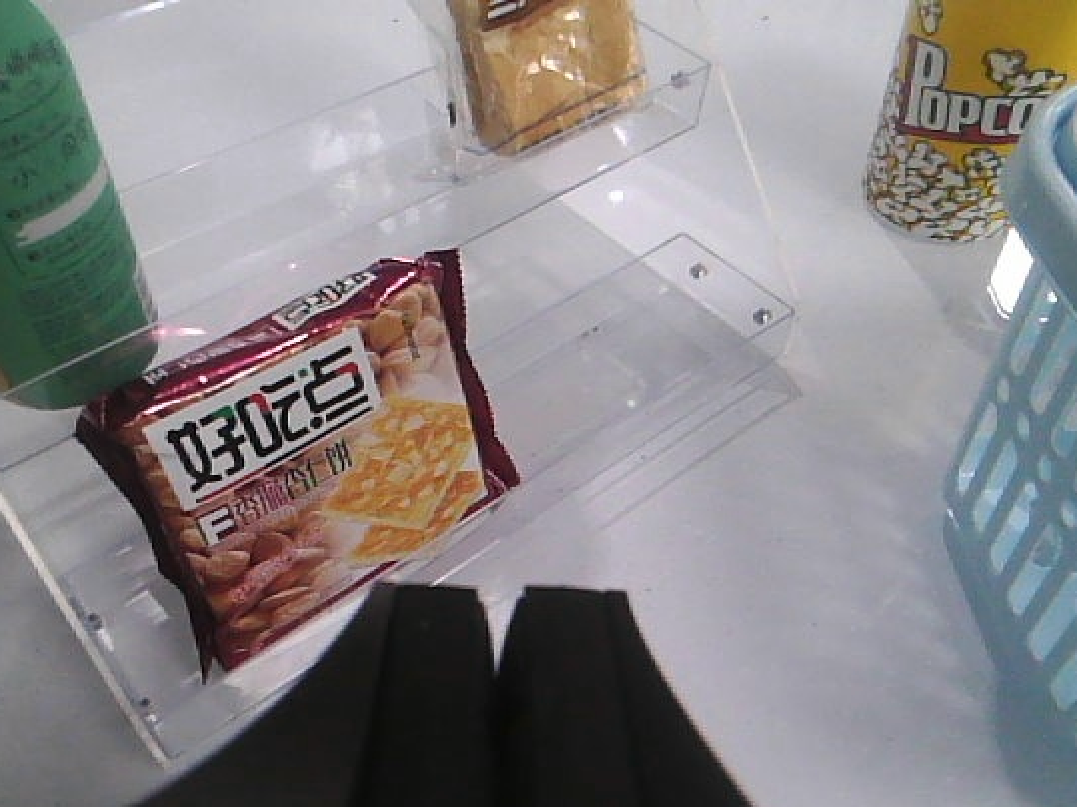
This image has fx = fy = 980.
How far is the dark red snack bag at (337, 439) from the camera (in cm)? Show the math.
Physical span ≈ 13.6 cm
Edges: (150, 541), (471, 367)
Span in the image = √((471 - 150)² + (541 - 367)²) = 365 px
Depth = focal length × physical span / span in the image = 980 × 13.6 / 365 = 36.5 cm
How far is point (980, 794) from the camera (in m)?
0.36
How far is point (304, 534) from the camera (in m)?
0.36
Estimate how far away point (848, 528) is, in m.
0.44
